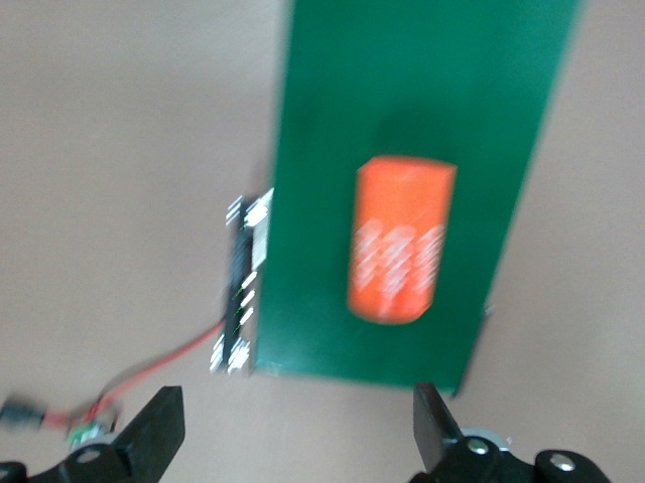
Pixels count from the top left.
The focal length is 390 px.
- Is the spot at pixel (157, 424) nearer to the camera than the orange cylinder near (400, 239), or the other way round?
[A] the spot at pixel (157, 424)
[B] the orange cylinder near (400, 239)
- A
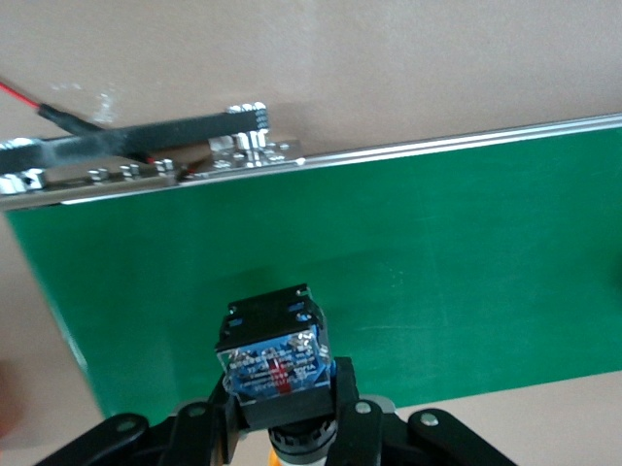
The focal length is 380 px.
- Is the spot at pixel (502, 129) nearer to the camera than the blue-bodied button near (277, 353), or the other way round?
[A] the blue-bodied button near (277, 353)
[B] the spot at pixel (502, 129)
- A
